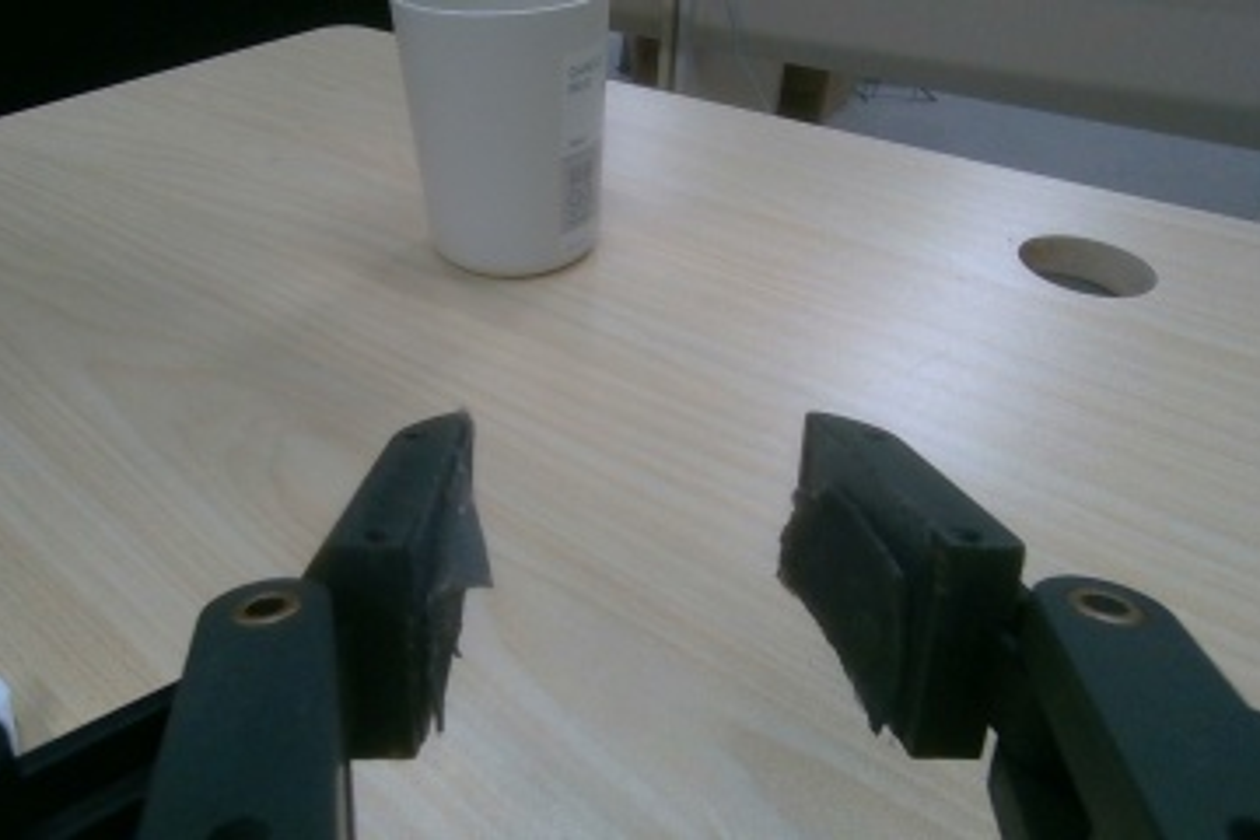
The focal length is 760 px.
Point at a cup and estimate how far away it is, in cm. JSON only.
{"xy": [502, 57], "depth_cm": 23.9}
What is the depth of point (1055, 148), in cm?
200.7
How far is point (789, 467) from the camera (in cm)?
21.8
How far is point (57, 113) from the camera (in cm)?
44.2
